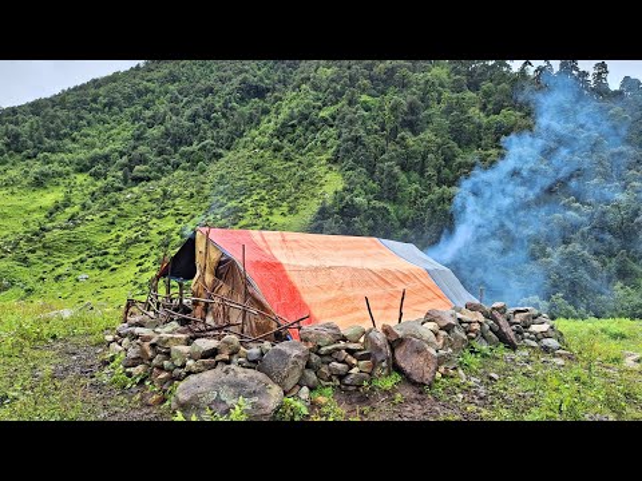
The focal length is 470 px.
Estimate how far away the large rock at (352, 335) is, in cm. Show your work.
Edges: (341, 331), (365, 331)
Real size ≈ 35.2 cm
Size in pixels = 365 - 341 = 24 px
Distance from the camera = focal length * real size / size in pixels = 470 * 35.2 / 24 = 689.3 cm
